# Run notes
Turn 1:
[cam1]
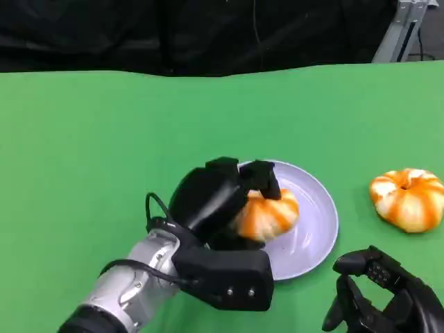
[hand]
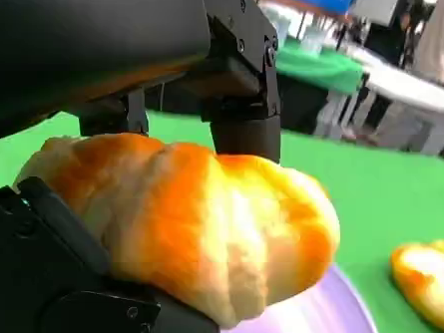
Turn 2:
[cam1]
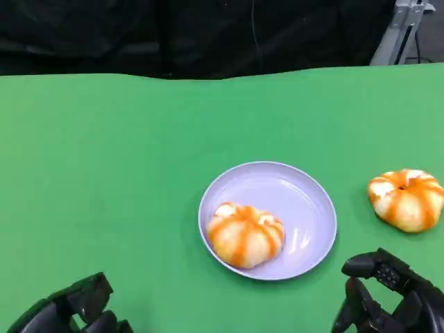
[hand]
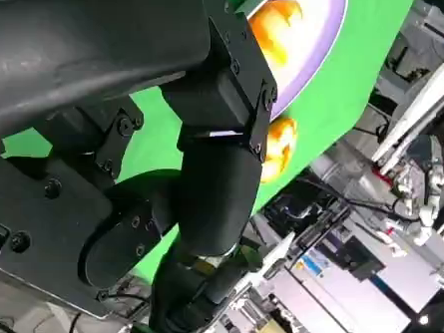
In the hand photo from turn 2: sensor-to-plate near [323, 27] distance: 42.4 cm
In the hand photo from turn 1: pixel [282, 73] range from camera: 92.7 cm
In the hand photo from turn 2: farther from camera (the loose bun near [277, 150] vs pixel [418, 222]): Pixel [418, 222]
